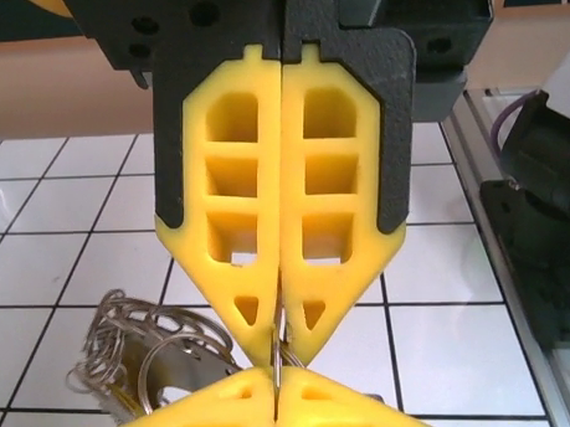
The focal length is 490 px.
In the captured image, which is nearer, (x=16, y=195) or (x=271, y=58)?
(x=271, y=58)

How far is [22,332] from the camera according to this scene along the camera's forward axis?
427mm

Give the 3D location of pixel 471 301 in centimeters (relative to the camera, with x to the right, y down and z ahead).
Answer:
(15.8, 7.5, 42.2)

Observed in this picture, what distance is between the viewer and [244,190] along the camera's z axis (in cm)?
10.7

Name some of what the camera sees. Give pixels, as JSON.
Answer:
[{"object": "keyring", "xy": [142, 341]}]

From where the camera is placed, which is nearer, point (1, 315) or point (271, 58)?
point (271, 58)

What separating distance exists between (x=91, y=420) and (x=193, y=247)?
1.074ft

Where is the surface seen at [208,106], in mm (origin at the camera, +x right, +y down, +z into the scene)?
(-15, -22, 98)

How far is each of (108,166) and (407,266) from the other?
0.384m

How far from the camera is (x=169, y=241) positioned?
0.098 meters

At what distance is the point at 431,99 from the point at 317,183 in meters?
0.060

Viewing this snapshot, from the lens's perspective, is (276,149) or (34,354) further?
(34,354)

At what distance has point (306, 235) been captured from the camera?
0.105 m

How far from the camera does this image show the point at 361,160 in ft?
0.320

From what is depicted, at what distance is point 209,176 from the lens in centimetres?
10.1

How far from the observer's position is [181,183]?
0.098 meters

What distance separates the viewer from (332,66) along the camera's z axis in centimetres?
9.8

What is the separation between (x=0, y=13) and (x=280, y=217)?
28.45 inches
